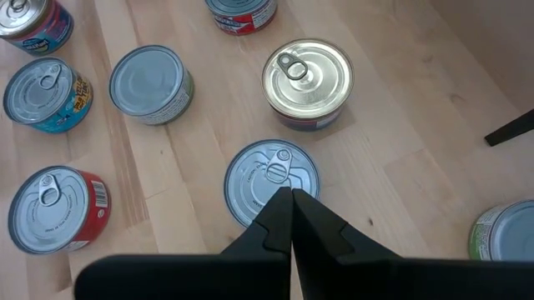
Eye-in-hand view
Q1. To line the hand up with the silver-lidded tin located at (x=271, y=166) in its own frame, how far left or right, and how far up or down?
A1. 0.8 cm left and 4.3 cm down

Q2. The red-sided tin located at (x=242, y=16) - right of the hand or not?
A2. No

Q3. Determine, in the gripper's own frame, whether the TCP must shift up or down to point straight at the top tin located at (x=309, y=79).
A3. Up

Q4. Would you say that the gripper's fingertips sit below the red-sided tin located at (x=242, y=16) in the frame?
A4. Yes

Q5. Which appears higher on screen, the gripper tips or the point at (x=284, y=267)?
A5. The gripper tips

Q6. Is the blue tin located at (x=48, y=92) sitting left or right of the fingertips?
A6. Left

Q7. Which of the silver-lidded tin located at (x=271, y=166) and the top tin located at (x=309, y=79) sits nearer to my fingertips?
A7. The silver-lidded tin

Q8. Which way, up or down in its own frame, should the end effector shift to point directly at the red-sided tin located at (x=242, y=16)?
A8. Up

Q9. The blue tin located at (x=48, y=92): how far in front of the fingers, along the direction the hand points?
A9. About 21.4 cm

